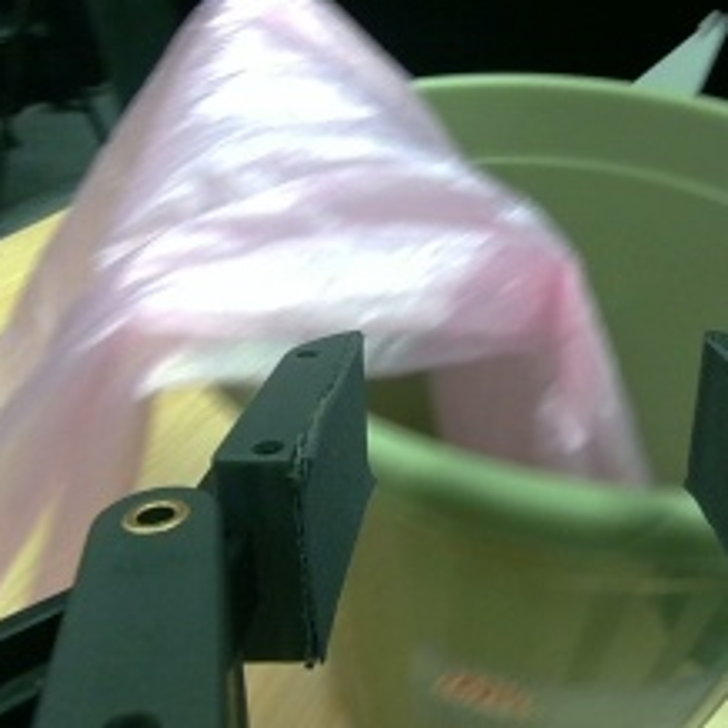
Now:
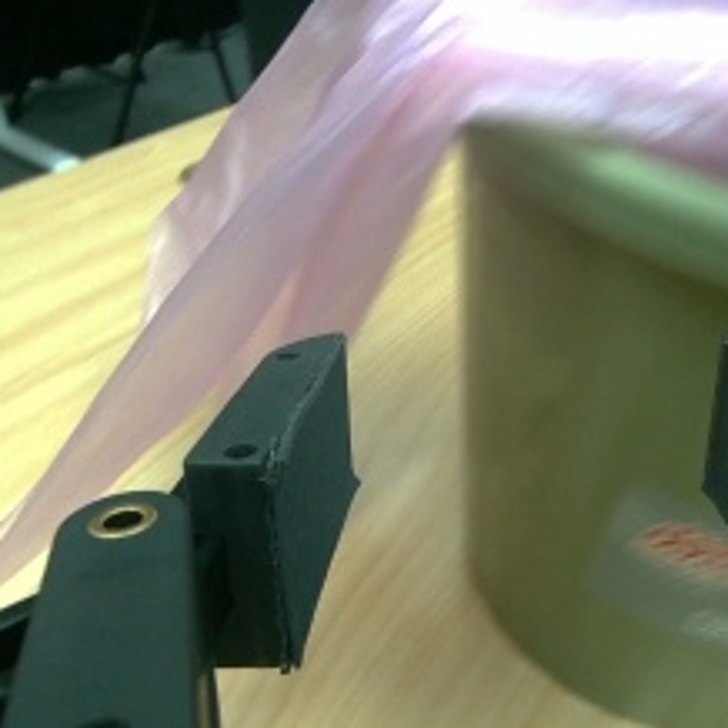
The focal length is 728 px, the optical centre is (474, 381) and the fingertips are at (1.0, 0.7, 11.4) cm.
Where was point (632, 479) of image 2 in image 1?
[420, 641]
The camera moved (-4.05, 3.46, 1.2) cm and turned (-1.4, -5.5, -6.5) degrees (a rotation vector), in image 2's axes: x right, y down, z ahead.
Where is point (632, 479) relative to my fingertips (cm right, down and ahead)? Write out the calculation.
Same point in image 1: (420, 641)
Lens distortion: small
With the camera's turn undone = (420, 641) rotated by (1.4, 5.5, 6.5) degrees = (462, 616)
Shift in x = 462 - 632 = -170 px
Pixels from centre = 462 - 474 = -12 px
Depth = (focal length * move right - pixels from centre * move ahead) / shift = (728 * (-4.05) - (-12) * 1.2) / (-170) = (-2948.4 - (-14.4)) / (-170) = -2934 / (-170) = 17.3 cm
Right of the camera = (x - centre x) * depth / focal length = (632 - 474) * 17.3 / 728 = 3.8 cm
Down from the camera = (y - centre y) * depth / focal length = (479 - 381) * 17.3 / 728 = 2.3 cm
Offset = (right, down, depth) - fingertips = (3.8, 2.3, 17.3) - (1.0, 0.7, 11.4) = (2.8, 1.6, 5.9) cm
Would closing now pinch that exact spot? no
